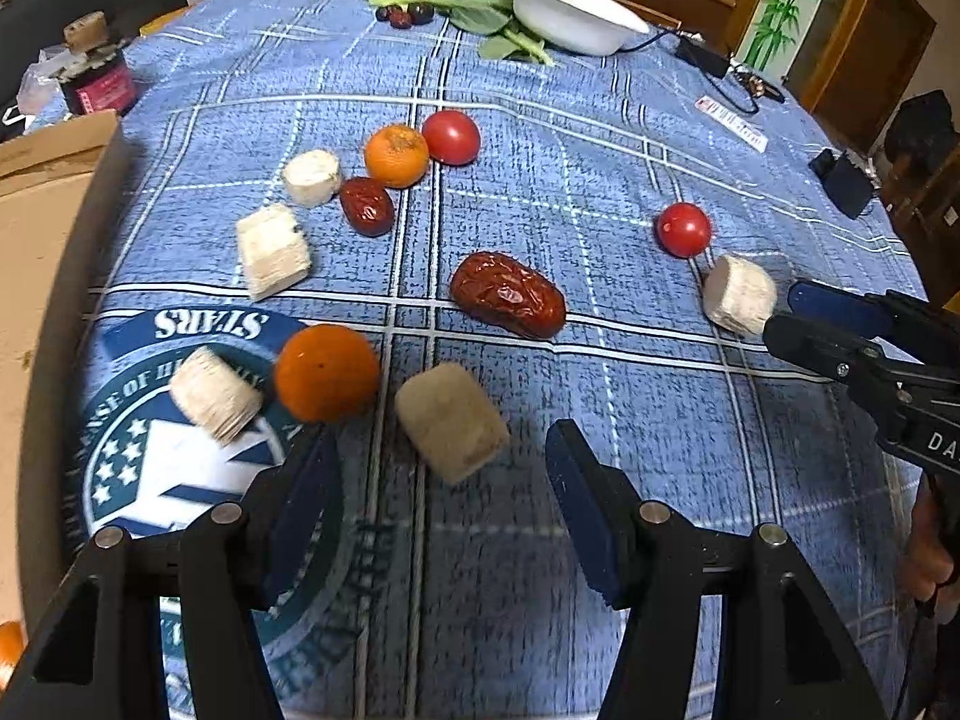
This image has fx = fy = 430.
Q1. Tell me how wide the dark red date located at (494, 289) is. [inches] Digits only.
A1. 0.9

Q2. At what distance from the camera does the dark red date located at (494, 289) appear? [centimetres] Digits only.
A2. 15.3

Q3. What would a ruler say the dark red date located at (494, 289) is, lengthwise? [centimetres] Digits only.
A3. 4.5

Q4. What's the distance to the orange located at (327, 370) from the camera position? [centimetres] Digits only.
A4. 12.7

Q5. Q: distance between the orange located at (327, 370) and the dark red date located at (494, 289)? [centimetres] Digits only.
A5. 6.5

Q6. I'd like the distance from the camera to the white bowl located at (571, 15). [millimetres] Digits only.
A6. 292

